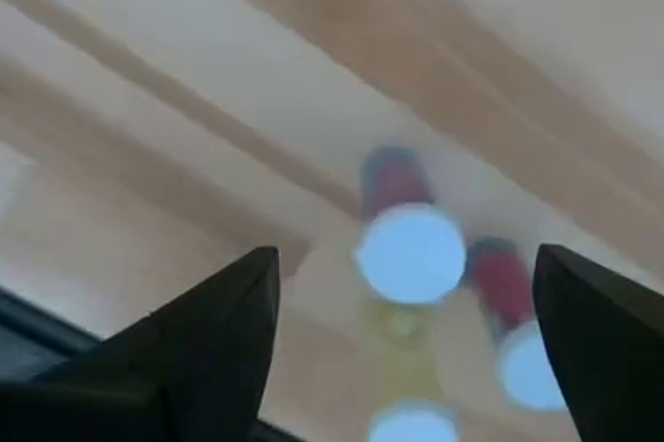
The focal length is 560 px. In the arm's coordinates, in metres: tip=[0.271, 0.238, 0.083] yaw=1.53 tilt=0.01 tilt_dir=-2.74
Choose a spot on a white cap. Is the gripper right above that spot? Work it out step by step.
White cap: pixel (410, 255)
Where the gripper would land: (396, 206)
Offset right in the image ≈ 0.005 m
Offset up in the image ≈ -0.013 m
Image right, in the arm's axes = (cos(yaw), sin(yaw)) = (cos(1.53), sin(1.53)) = (0.041, 0.999)
Image up, in the arm's axes = (-sin(yaw), cos(yaw)) = (-0.999, 0.041)
Move = offset right × image right + offset up × image up = 0.005 × (0.041, 0.999) + (-0.013) × (-0.999, 0.041) = (0.013, 0.004) m
New position = tip + move = (0.271, 0.238) + (0.013, 0.004) = (0.284, 0.242) m
Distance to move = √(0.013² + 0.004²) = 0.014 m
Lined up (within 0.02 m)? 0.014 < 0.02, so yes
